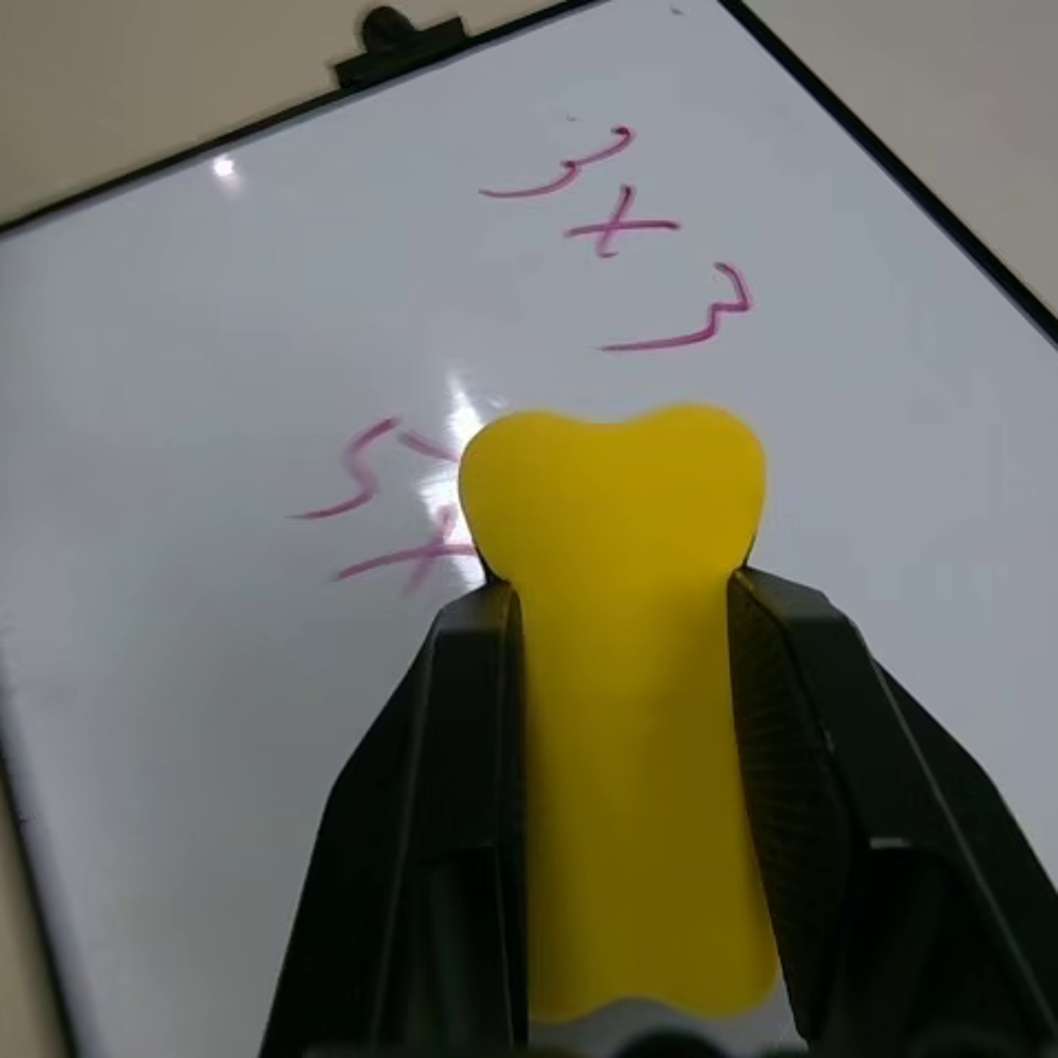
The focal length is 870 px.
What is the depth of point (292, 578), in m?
0.160
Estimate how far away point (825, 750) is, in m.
0.065
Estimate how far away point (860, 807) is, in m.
0.062
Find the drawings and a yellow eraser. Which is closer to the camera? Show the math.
Drawings: at (611, 230), depth ~ 19.6 cm
Yellow eraser: at (616, 684), depth ~ 9.3 cm
Compare the depths: 9.3 < 19.6
Answer: yellow eraser
